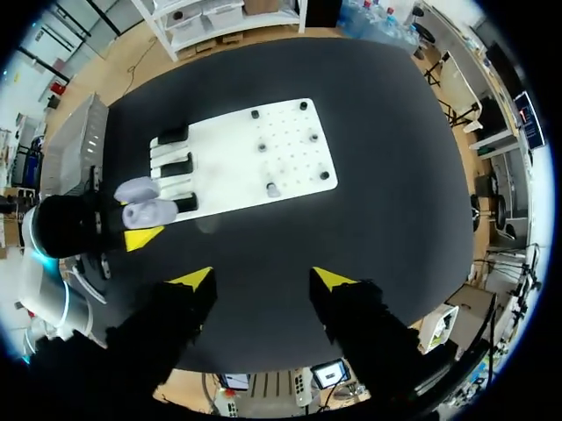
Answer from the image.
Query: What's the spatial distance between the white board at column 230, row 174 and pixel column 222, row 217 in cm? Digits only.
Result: 7
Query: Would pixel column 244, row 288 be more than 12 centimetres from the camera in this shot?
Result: Yep.
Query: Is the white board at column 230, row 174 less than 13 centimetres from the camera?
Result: Nope.
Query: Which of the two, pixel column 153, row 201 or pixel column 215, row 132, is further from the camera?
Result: pixel column 215, row 132
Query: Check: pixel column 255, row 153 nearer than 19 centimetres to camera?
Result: Nope.
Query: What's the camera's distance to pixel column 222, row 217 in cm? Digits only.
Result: 27
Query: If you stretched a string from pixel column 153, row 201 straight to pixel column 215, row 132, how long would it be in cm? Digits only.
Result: 18
